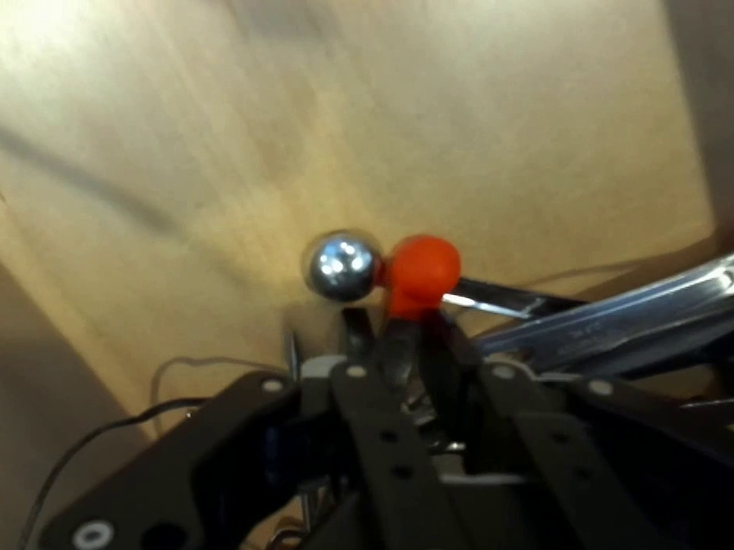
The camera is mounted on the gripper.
Q1. Can the hand, opened 3.2cm, get around the shiny silver ball located at 343,267? Yes or no?
A1. yes

Q2. Tell me the distance between the camera and the shiny silver ball located at 343,267. Use a full sentence.
A2. Relative to the camera, the shiny silver ball located at 343,267 sits at a depth of 16.2cm.

